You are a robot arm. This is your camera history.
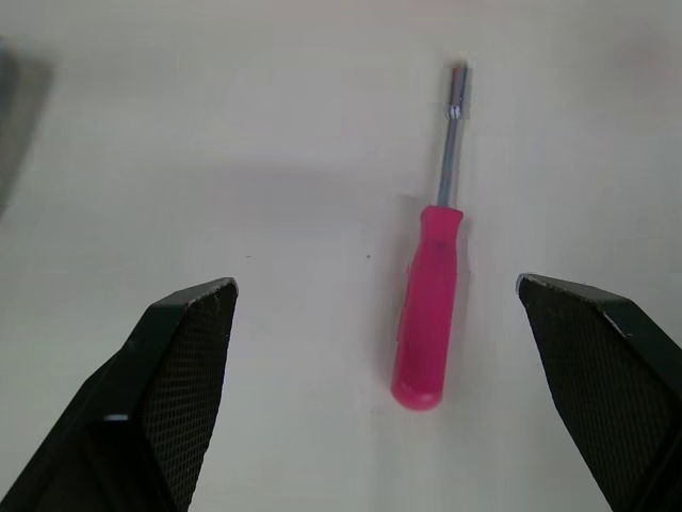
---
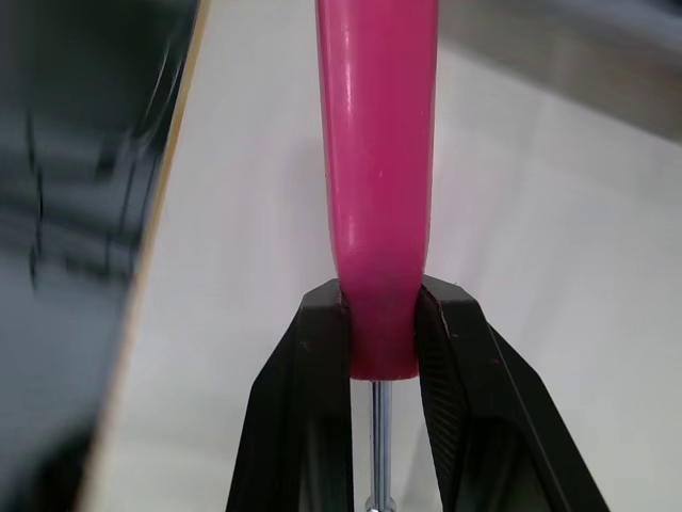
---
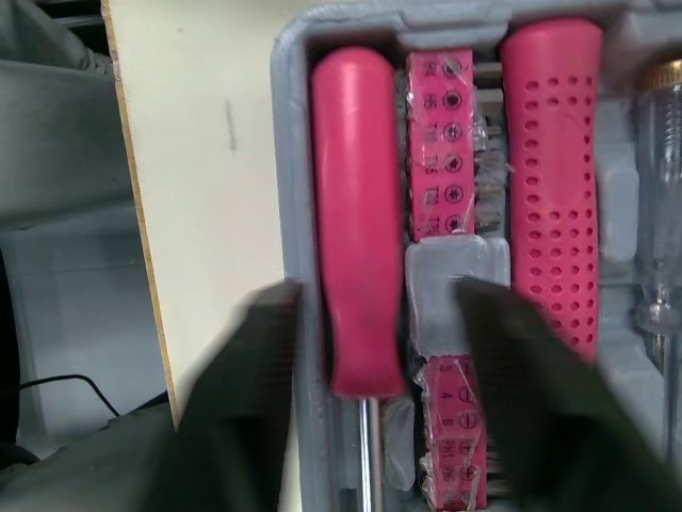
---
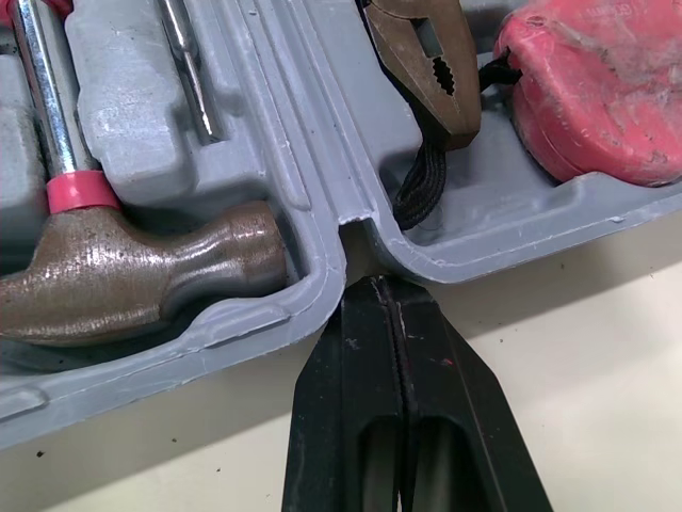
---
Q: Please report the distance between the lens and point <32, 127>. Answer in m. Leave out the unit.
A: 0.084
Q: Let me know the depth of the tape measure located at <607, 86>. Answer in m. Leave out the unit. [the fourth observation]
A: 0.096
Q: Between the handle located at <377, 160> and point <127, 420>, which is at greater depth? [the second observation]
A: point <127, 420>
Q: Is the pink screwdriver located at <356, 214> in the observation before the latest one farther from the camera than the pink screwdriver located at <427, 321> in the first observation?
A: No
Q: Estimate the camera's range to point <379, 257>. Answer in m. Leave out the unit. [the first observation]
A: 0.196
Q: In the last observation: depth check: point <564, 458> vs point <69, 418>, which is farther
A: point <564, 458>
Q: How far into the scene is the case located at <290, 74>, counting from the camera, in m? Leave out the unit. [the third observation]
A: 0.102
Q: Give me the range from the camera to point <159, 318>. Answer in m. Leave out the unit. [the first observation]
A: 0.069
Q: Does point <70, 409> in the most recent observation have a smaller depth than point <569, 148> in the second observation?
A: Yes
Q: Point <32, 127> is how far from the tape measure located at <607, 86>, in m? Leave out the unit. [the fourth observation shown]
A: 0.127
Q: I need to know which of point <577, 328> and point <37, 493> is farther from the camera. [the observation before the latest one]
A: point <37, 493>
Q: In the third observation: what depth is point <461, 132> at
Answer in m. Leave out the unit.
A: 0.103
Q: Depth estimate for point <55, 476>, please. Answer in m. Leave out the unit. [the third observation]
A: 0.251
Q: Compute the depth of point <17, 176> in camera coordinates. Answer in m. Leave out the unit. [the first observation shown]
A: 0.197
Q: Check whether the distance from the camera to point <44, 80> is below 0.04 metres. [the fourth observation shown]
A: No
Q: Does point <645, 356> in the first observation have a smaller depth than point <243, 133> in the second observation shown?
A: Yes
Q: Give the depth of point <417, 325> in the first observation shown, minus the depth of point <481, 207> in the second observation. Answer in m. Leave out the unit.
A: 0.043
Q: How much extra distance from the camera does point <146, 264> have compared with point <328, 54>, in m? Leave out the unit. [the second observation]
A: 0.055
